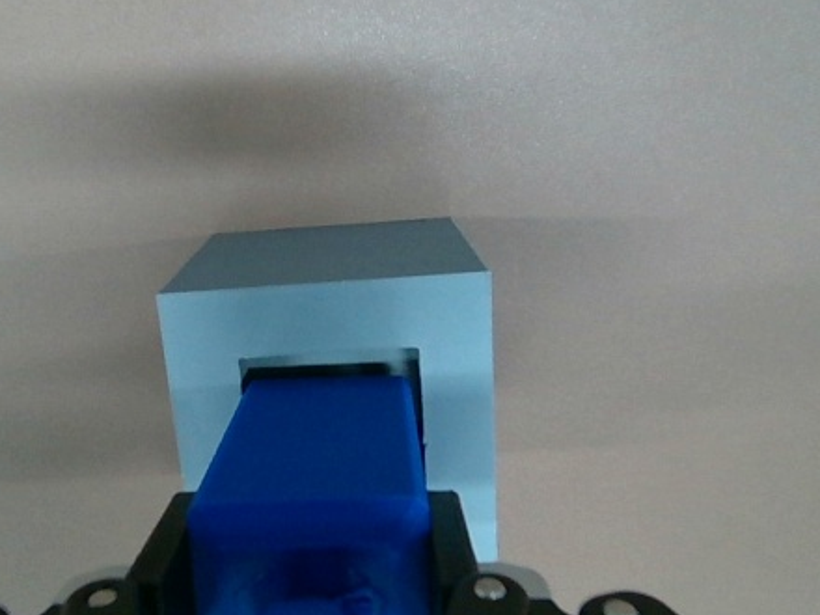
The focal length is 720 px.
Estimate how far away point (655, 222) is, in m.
0.27
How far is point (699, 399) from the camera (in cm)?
29.0
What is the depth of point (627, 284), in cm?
27.9
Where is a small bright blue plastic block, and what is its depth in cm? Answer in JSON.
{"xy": [310, 522], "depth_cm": 13.1}
